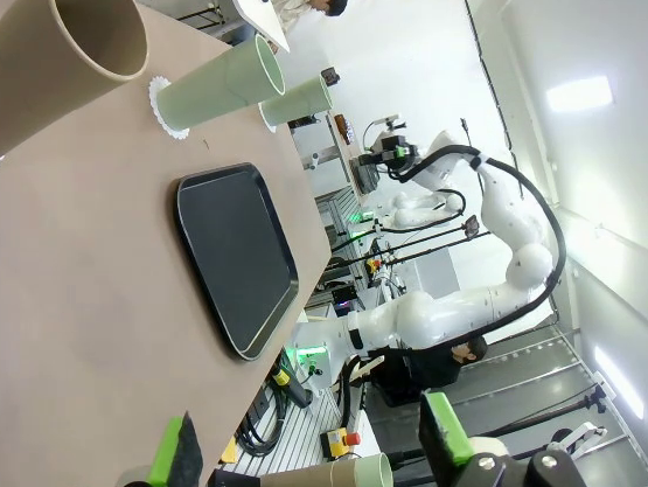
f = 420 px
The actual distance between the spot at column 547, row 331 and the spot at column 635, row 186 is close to one hundred ninety-two centimetres.
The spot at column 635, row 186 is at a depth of two hundred thirty-four centimetres.
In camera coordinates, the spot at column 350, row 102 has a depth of three hundred thirty-four centimetres.
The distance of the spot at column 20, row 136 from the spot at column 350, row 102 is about three hundred thirty-four centimetres.
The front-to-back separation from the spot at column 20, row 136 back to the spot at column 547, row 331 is three hundred fifty-eight centimetres.
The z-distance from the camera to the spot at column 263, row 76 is forty-eight centimetres.
